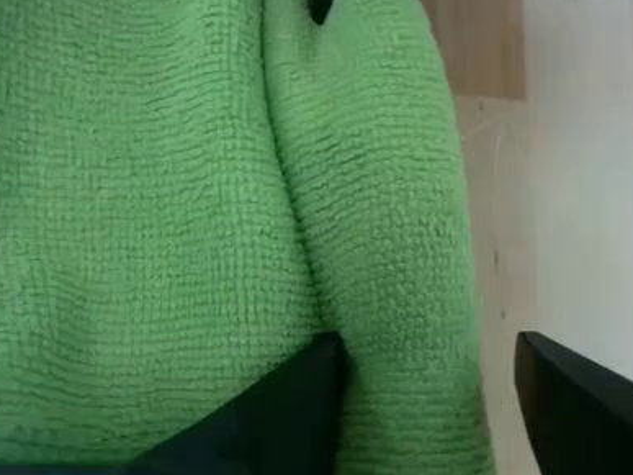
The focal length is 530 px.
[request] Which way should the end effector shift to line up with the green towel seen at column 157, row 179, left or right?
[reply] left
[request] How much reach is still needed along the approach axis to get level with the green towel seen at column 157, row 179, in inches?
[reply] 0.7
